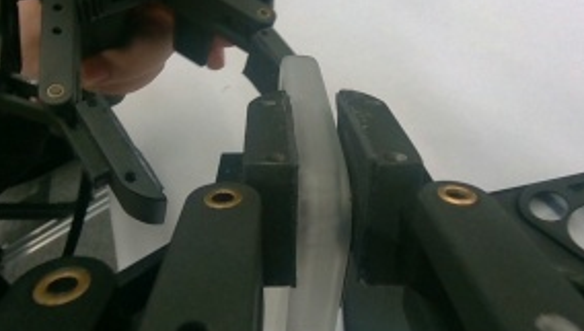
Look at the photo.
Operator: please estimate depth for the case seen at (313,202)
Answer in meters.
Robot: 0.087 meters.
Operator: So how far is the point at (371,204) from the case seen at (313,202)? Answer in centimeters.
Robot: 1.1 centimeters.
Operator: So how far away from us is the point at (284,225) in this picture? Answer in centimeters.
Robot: 8.1 centimeters.
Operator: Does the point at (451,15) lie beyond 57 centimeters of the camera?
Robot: Nope.
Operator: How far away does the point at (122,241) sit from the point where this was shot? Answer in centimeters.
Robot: 33.2 centimeters.
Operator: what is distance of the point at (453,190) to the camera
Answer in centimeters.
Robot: 7.7 centimeters.
